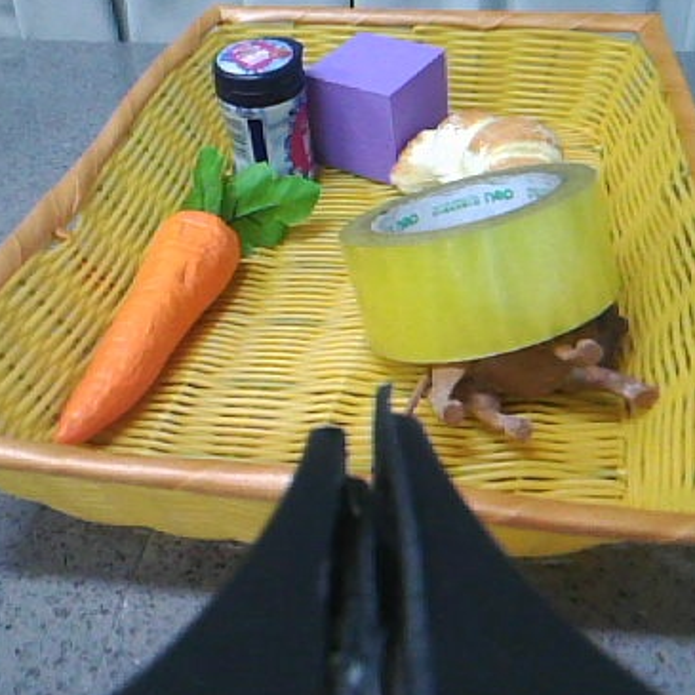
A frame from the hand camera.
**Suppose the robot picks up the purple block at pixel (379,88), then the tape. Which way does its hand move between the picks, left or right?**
Right.

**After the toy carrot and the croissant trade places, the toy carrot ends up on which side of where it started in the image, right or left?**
Right.

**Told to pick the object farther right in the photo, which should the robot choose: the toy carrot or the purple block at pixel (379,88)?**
The purple block.

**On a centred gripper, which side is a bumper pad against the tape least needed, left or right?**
Left.

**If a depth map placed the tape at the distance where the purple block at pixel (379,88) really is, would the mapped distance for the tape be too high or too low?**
Too high.

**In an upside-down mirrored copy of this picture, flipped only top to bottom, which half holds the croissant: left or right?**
Right.

